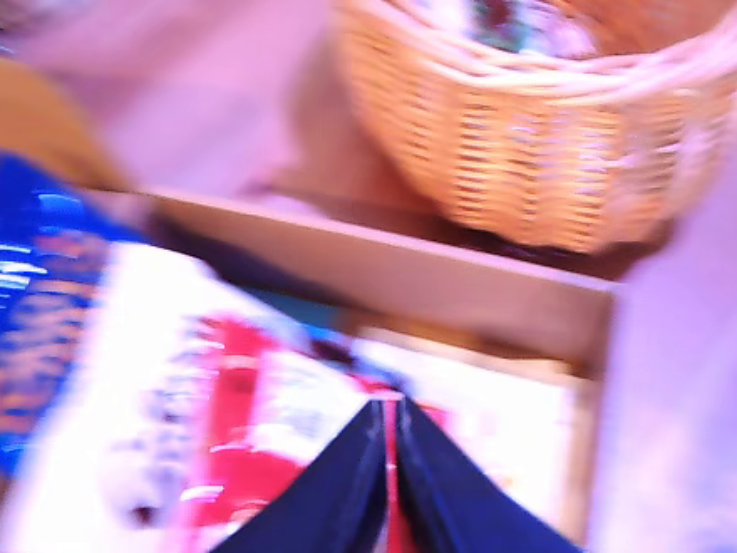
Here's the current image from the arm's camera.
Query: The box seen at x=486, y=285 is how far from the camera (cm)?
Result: Approx. 30.1 centimetres.
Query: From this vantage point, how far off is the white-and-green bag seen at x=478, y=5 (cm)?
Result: Approx. 30.4 centimetres.
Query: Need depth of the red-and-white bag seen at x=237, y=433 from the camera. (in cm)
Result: Approx. 25.1 centimetres.
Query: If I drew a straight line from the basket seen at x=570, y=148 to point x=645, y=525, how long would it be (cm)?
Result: Approx. 15.0 centimetres.
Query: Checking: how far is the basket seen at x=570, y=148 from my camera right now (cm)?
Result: Approx. 29.6 centimetres.
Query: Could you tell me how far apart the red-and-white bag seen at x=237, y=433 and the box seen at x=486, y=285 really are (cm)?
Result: Approx. 11.4 centimetres.
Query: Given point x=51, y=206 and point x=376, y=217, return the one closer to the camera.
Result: Point x=51, y=206.
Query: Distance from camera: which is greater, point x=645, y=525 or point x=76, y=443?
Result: Point x=645, y=525.
